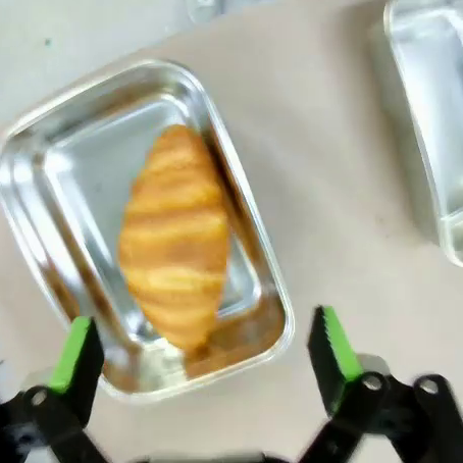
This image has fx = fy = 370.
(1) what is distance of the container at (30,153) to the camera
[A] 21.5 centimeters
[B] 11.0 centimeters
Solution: [A] 21.5 centimeters
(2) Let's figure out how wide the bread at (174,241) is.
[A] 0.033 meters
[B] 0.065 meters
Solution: [B] 0.065 meters
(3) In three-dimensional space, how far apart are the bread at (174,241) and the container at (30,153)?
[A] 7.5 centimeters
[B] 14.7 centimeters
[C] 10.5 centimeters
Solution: [C] 10.5 centimeters
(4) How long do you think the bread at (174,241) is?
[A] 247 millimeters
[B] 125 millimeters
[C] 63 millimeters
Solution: [B] 125 millimeters
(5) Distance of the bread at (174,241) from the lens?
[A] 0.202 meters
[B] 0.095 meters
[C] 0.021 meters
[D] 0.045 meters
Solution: [A] 0.202 meters
